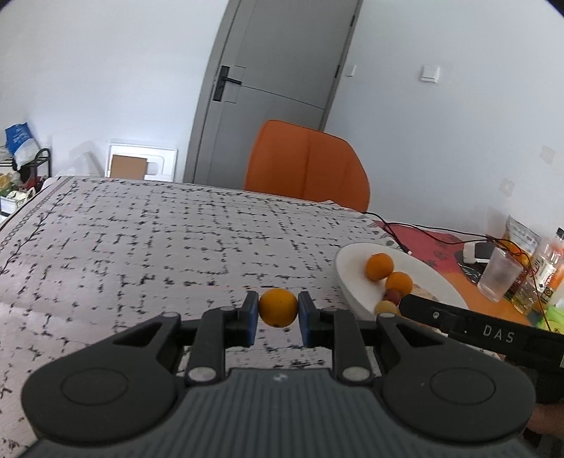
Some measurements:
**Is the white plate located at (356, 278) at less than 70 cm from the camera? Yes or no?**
yes

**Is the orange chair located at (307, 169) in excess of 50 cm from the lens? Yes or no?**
yes

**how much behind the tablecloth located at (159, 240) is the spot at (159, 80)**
95.6 cm

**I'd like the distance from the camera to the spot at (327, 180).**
88.0 cm

